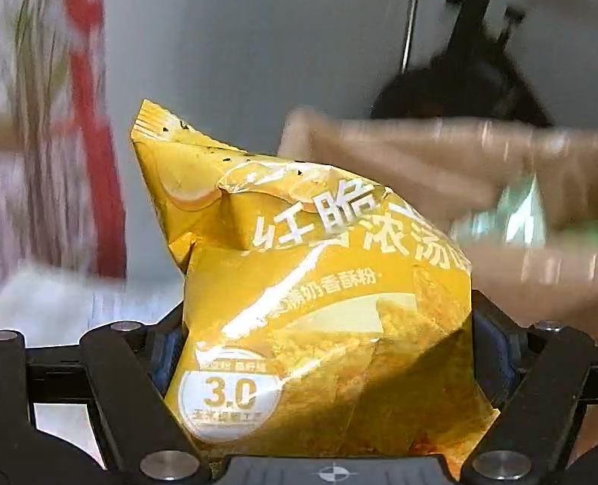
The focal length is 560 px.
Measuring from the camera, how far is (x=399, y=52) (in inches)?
65.09

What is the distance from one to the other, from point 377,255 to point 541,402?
0.171ft

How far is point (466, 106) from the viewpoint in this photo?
4.366 feet

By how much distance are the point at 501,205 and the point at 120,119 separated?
904mm

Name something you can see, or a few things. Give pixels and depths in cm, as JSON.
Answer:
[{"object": "exercise bike", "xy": [497, 49], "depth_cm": 123.7}, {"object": "green packet", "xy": [522, 214], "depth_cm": 39.2}, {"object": "puffy snack bag", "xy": [324, 320], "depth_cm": 11.0}]

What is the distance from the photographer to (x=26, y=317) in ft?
1.722

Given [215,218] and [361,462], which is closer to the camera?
[361,462]

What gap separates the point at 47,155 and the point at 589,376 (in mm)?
692

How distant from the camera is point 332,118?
5.138 feet

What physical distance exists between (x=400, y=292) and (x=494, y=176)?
339 millimetres

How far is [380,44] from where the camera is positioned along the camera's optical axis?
5.199ft

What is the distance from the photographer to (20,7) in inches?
21.33

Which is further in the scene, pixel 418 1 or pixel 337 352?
pixel 418 1

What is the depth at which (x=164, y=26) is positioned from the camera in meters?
1.104

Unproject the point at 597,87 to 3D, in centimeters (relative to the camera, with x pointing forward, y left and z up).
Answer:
(130.8, -79.1, 39.3)

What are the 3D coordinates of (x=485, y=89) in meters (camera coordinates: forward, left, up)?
(1.274, -0.448, 0.363)

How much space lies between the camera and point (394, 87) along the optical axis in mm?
1494

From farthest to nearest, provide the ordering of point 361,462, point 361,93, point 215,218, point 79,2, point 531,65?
point 361,93 → point 531,65 → point 79,2 → point 215,218 → point 361,462
